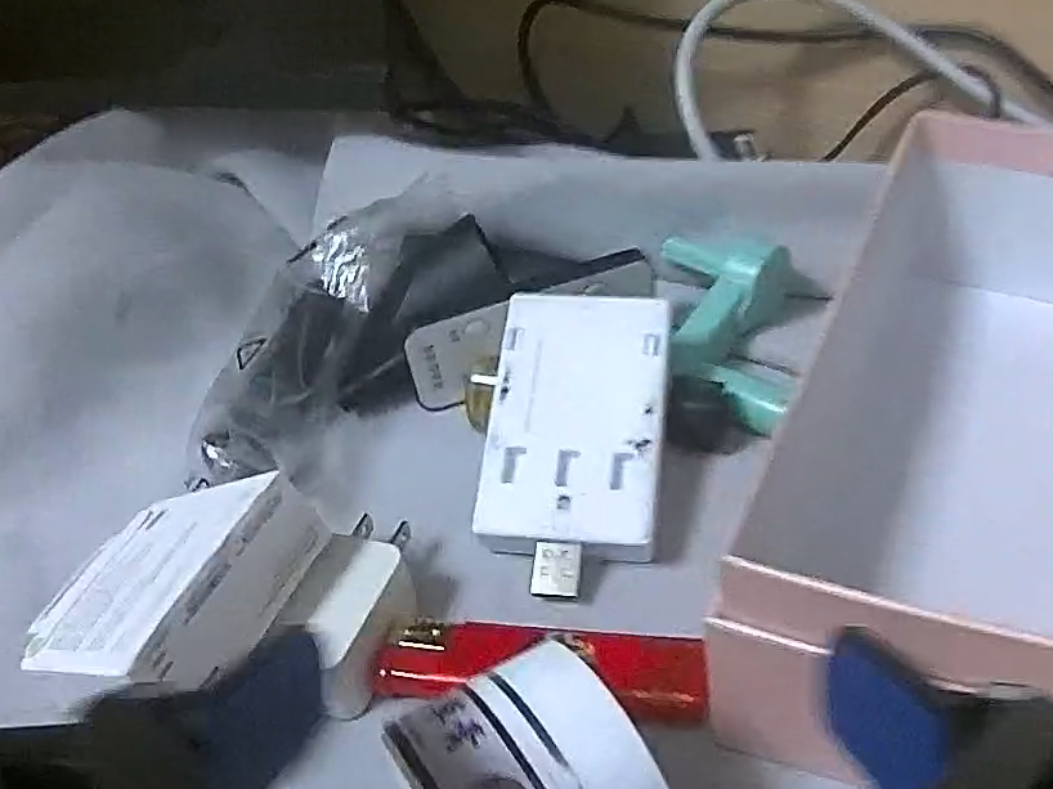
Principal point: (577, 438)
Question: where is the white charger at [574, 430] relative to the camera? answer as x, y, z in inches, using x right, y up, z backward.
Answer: (0.0, -0.1, -10.5)

